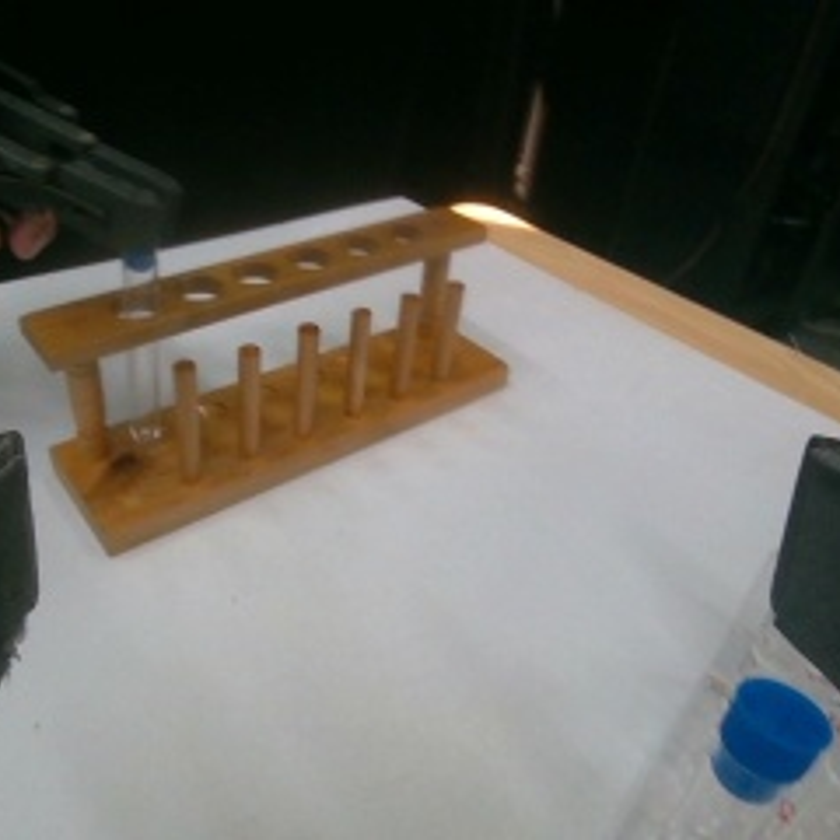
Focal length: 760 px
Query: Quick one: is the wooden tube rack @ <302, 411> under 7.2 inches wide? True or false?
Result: True
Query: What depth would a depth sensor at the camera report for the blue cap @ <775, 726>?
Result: 5.4 inches
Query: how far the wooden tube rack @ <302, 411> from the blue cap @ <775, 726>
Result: 9.6 inches
